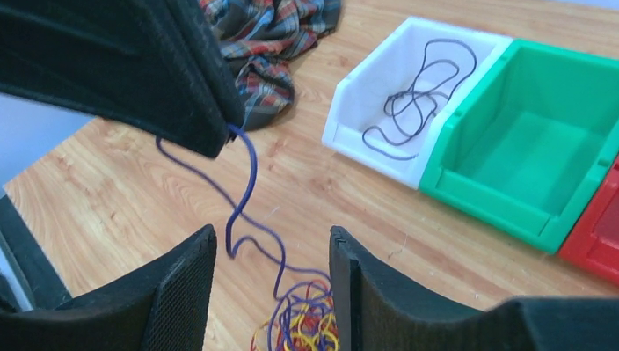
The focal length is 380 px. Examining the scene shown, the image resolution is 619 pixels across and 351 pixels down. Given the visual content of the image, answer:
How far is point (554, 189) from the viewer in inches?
14.50

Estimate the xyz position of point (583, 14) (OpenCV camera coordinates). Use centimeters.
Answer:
(36.1, -21.2, 52.3)

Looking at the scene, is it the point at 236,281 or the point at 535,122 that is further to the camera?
the point at 535,122

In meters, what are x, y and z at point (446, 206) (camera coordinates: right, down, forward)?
(0.135, 0.031, 0.381)

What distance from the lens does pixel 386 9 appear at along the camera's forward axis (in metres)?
0.629

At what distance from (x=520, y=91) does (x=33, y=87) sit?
1.466 feet

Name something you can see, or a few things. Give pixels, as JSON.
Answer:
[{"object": "purple cable", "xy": [252, 167]}]

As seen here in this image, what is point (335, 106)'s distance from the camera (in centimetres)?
41.1

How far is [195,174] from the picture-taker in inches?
18.78

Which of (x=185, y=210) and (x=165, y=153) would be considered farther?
(x=165, y=153)

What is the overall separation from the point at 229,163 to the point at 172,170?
0.081 m

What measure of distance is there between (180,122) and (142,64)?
0.74 inches

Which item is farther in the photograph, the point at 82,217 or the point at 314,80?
the point at 314,80

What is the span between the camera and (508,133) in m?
0.420

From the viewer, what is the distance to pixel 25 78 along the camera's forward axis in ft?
0.309

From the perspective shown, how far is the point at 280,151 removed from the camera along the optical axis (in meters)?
0.473

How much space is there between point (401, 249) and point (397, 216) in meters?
0.037

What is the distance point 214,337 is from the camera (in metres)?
0.339
